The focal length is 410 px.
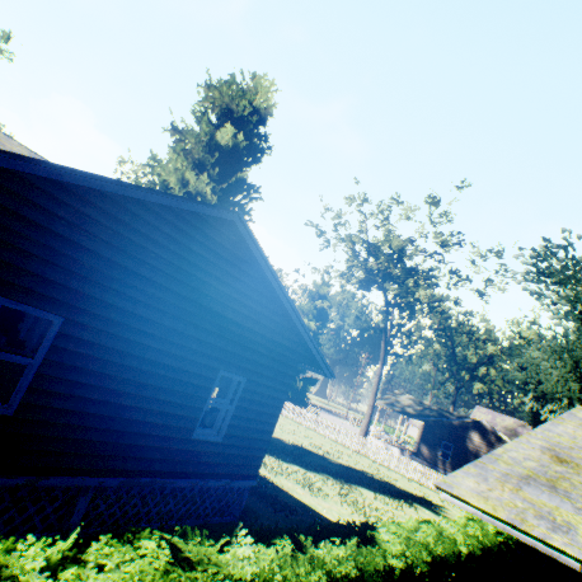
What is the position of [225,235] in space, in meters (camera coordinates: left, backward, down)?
(1.49, -9.03, -1.28)

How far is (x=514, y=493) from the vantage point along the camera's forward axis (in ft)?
16.7

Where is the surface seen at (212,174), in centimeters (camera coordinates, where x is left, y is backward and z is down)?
(436, -2184, -648)

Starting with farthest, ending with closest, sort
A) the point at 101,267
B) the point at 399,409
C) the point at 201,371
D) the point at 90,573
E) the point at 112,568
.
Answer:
the point at 399,409 > the point at 201,371 > the point at 101,267 > the point at 112,568 > the point at 90,573

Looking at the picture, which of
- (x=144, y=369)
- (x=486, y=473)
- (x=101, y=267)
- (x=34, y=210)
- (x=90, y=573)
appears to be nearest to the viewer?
(x=90, y=573)

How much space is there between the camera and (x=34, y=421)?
6.70 meters

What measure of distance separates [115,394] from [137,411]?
0.70 m

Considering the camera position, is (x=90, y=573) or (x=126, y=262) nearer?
(x=90, y=573)

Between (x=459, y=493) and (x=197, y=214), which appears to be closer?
(x=459, y=493)

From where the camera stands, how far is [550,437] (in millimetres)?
7285

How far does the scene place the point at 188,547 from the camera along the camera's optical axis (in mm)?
5391

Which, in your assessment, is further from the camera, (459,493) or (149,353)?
(149,353)

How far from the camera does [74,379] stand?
7048 millimetres

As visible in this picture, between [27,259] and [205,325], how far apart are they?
389 cm

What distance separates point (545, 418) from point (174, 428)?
146 feet

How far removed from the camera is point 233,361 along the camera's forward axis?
1009cm

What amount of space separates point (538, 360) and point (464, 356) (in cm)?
1864

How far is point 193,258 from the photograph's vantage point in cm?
847

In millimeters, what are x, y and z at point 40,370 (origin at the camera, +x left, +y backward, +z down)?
(3999, -6571, 1224)

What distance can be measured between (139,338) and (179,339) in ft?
3.19

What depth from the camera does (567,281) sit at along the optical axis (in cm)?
2172

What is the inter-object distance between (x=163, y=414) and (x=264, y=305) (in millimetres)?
3500

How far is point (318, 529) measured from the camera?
7.94m
